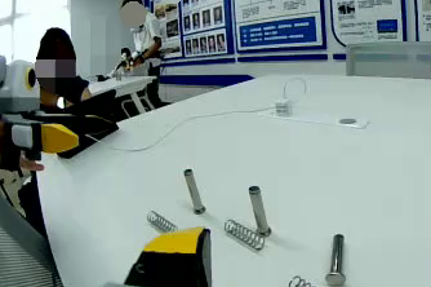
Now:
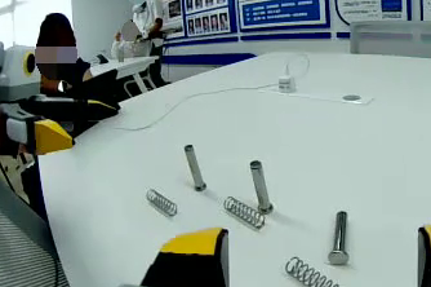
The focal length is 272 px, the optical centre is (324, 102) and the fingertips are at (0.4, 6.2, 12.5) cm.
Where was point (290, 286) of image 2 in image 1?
out of view
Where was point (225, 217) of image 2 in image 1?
[225, 238]
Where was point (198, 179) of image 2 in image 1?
[197, 202]
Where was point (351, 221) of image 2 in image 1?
[347, 244]
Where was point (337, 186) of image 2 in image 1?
[334, 209]
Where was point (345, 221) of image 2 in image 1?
[341, 244]
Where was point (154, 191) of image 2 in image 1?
[154, 213]
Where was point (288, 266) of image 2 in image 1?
[290, 285]
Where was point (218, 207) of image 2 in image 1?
[219, 229]
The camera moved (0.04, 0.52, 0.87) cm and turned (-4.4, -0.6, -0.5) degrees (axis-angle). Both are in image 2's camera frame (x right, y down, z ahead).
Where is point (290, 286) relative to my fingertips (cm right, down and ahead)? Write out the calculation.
Same point in image 1: out of view, so can't triangulate
Depth ~ 17.5 cm
Right of the camera ~ -2.6 cm
Down from the camera ~ 14.2 cm
Offset = (right, down, depth) - fingertips = (-2.6, 14.2, 17.5) - (0.4, 6.2, 12.5) = (-3.0, 8.0, 5.0) cm
Between the fingers? no
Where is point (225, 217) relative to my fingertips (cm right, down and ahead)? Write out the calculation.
Same point in image 1: (225, 238)
Lens distortion: too large to triangulate
Depth ~ 25.3 cm
Right of the camera ~ -10.4 cm
Down from the camera ~ 12.0 cm
Offset = (right, down, depth) - fingertips = (-10.4, 12.0, 25.3) - (0.4, 6.2, 12.5) = (-10.8, 5.8, 12.8) cm
Between the fingers? no
